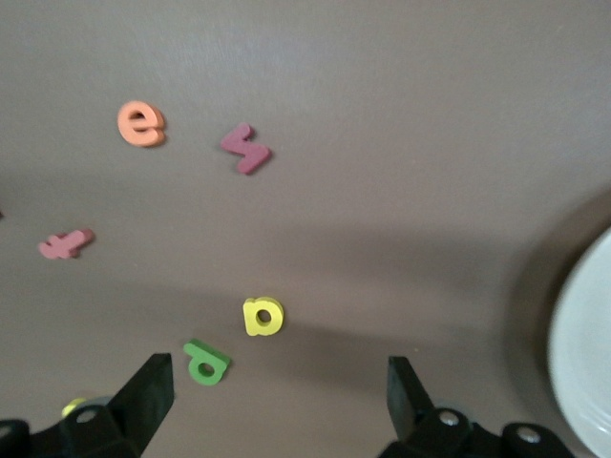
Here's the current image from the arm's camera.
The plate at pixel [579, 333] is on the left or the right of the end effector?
right
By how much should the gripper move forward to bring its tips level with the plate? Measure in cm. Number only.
5.9
